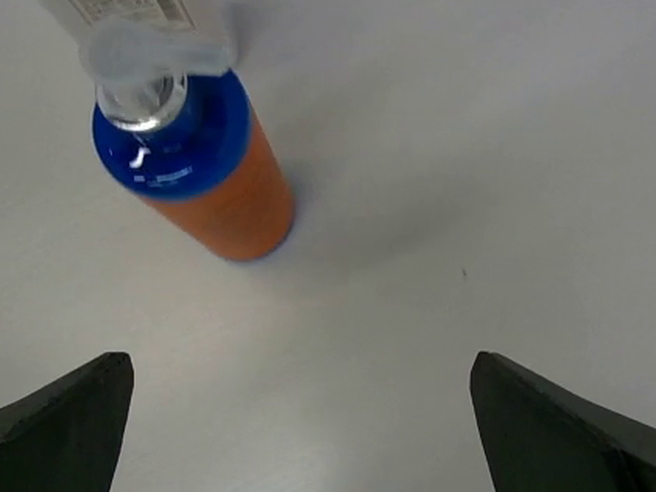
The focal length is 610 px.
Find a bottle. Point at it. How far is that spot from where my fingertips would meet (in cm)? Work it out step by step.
Where the fingertips would meet: at (298, 368), depth ≈ 14.9 cm
Bottle: at (179, 137), depth ≈ 18.6 cm
Forward = object depth - fingertip depth = 18.6 - 14.9 = 3.7 cm
Right of the fingertips ≈ -3.6 cm
Down from the fingertips ≈ -6.5 cm
Distance = sqrt(forward^2 + right^2 + down^2) = sqrt(3.7^2 + (-3.6)^2 + (-6.5)^2) = 8.3 cm
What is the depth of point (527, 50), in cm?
32.8
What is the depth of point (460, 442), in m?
0.305
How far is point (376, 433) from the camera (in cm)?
31.0
